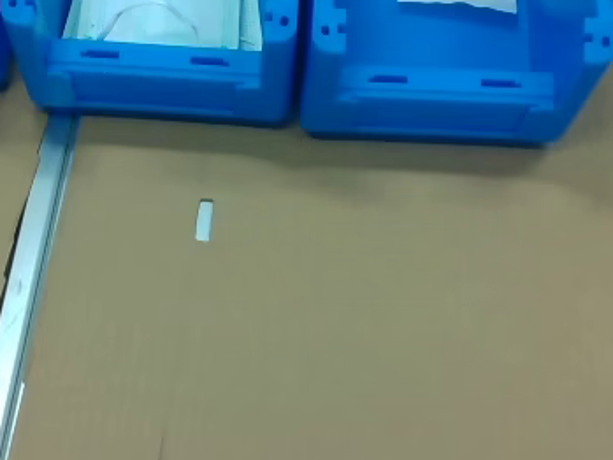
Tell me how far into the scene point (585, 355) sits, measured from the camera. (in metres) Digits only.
0.574
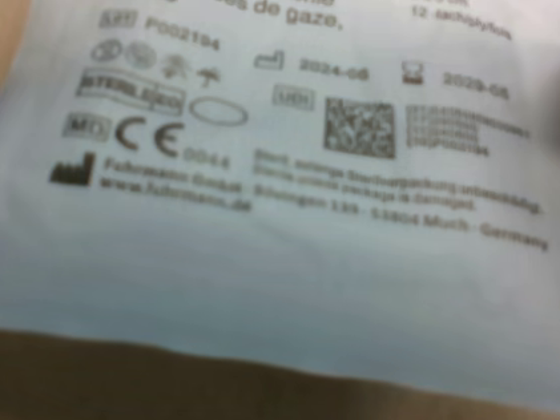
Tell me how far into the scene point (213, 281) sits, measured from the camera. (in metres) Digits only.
0.084
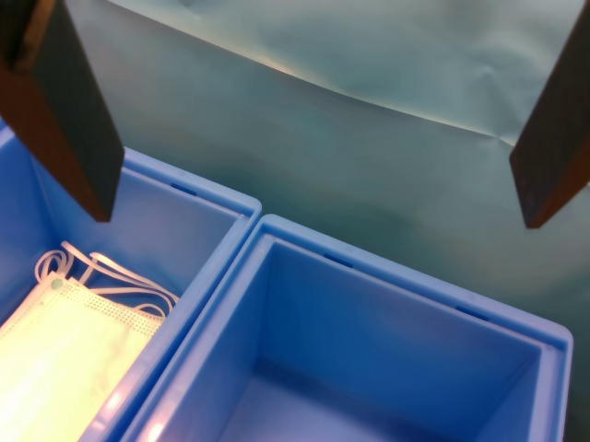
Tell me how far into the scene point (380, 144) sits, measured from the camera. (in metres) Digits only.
0.399
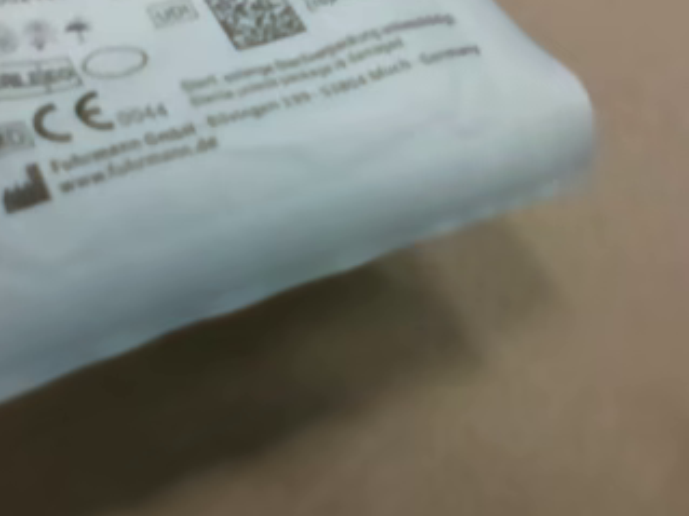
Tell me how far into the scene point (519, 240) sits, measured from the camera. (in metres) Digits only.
0.167
